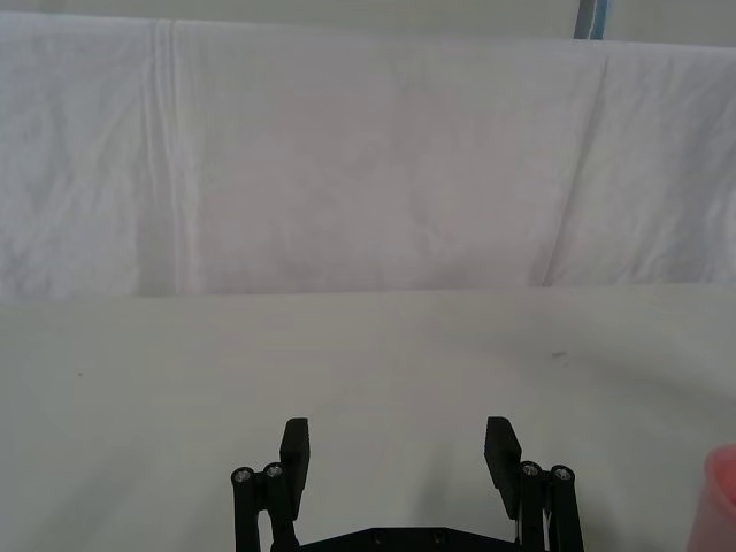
Depth reading at the point at (453, 393), in metres? Format: JSON
=> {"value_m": 0.407}
Is the point at (643, 280) more distant from the camera than 1m? Format: JSON
=> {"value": false}
Camera-to-point at (227, 464) range, in metres? Format: JSON
=> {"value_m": 0.330}
What depth does the camera see the point at (485, 192) at, in metres? Format: JSON
=> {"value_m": 0.594}
